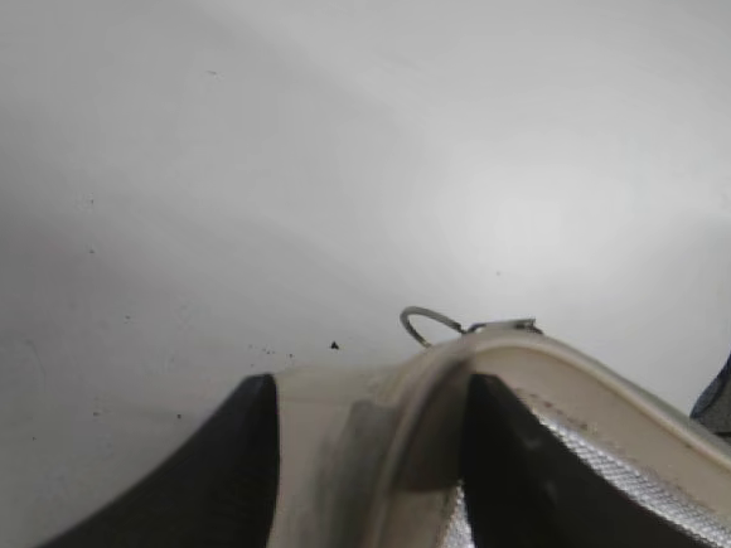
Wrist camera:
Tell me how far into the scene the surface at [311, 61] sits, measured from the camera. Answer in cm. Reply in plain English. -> It's about 28.6 cm away.
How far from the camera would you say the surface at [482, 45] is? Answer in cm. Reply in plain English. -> Roughly 32.3 cm.
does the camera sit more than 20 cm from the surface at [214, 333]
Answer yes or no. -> Yes.
